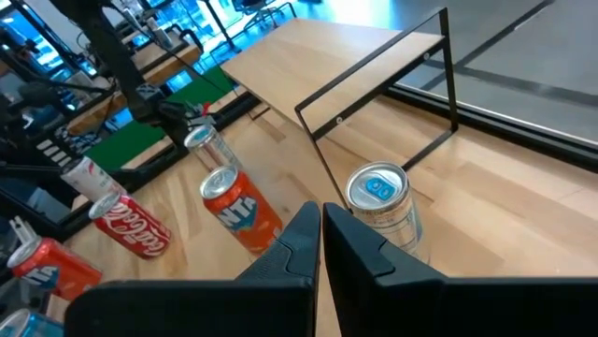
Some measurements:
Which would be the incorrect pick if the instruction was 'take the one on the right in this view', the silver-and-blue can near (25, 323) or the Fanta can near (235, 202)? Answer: the silver-and-blue can
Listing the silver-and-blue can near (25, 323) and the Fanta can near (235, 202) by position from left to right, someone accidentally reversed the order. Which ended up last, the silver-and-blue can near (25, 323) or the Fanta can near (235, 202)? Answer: the silver-and-blue can
